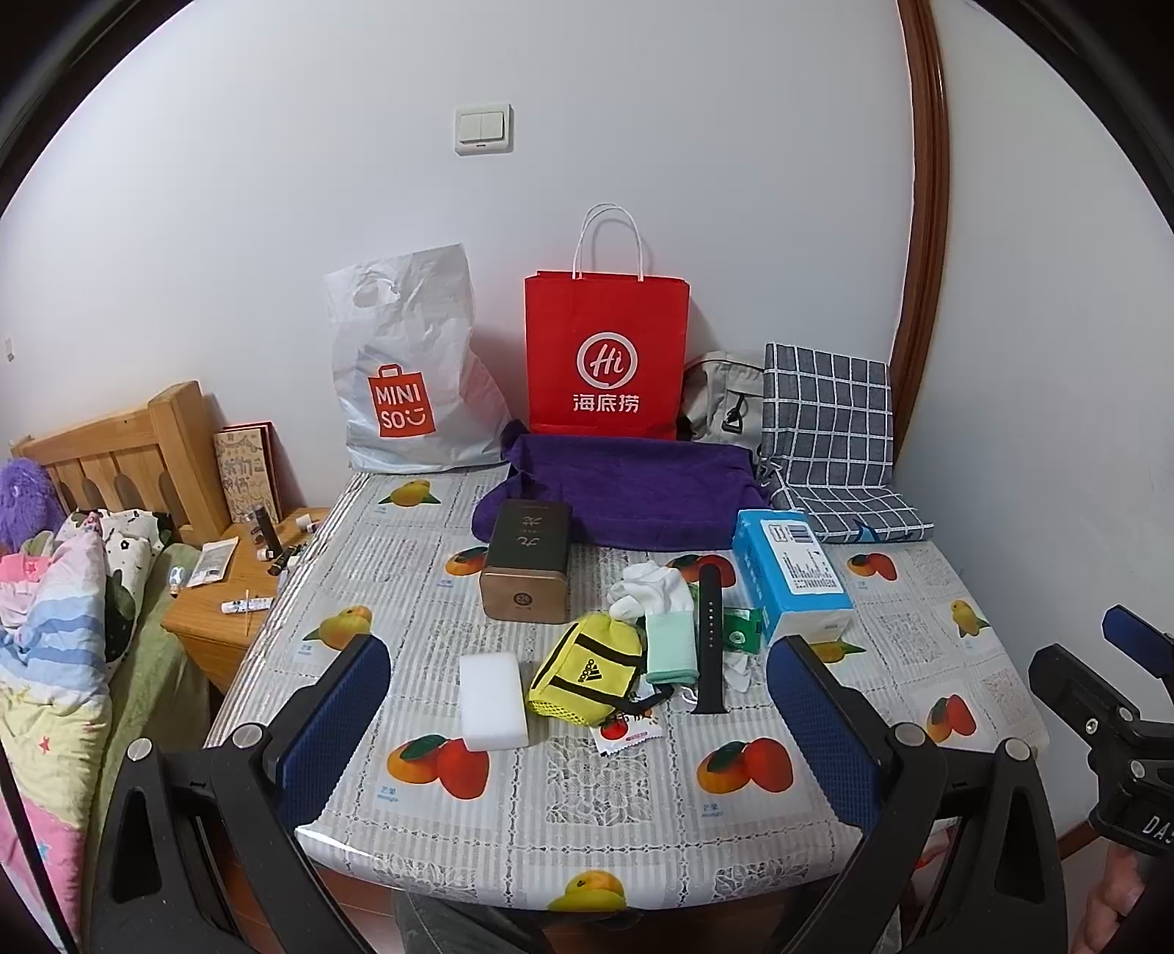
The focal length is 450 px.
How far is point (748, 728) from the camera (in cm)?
33.5
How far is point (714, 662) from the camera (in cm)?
36.0
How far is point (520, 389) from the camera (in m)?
0.757
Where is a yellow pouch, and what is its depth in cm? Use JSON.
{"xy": [585, 680], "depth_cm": 35.6}
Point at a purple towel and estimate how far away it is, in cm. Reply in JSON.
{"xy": [633, 492], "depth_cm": 61.9}
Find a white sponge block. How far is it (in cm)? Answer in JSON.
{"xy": [491, 680], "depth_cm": 33.9}
